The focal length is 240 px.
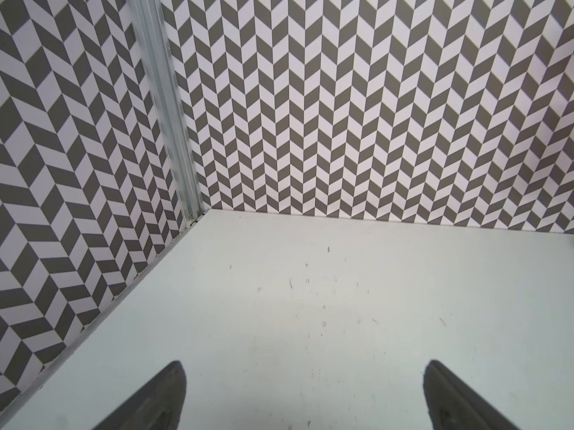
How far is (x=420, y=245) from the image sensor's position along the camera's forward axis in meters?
0.38

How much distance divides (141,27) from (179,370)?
1.494 feet

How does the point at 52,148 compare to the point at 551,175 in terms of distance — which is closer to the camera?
the point at 52,148

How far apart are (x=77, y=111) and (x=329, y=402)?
1.315ft

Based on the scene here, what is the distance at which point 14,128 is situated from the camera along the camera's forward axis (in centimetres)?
25.5

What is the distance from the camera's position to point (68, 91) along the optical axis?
0.986 feet

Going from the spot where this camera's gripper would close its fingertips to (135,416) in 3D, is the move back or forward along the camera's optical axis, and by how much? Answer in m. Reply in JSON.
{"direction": "back", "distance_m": 0.024}

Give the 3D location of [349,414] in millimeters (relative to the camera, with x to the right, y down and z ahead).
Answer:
(50, 151, 180)

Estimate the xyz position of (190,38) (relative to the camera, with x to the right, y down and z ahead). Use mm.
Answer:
(-147, -255, 409)

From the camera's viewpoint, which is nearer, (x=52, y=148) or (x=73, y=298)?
(x=52, y=148)

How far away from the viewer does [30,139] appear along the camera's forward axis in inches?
10.55

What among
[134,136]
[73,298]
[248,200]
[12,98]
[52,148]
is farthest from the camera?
[248,200]

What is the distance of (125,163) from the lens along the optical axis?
0.38 metres

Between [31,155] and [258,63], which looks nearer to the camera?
[31,155]

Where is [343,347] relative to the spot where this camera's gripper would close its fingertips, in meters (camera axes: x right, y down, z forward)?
(0.052, 0.066, 0.142)

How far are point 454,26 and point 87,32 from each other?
0.47 m

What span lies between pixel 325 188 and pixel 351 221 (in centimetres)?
7.7

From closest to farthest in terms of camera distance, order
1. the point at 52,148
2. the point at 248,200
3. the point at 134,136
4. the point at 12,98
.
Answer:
1. the point at 12,98
2. the point at 52,148
3. the point at 134,136
4. the point at 248,200

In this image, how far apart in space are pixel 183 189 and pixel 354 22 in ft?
1.31

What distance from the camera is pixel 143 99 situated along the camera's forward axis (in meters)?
0.41

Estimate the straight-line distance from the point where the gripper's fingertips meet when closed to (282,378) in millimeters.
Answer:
143

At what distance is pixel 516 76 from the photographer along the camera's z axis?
0.36 m

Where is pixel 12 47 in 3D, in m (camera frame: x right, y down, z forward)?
(-0.252, -0.143, 0.255)

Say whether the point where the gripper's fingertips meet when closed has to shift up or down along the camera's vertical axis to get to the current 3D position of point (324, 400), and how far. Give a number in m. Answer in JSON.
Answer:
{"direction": "down", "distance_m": 0.088}

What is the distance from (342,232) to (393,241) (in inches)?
3.33

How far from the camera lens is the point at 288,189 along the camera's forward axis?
0.49 metres

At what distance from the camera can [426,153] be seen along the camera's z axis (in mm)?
418
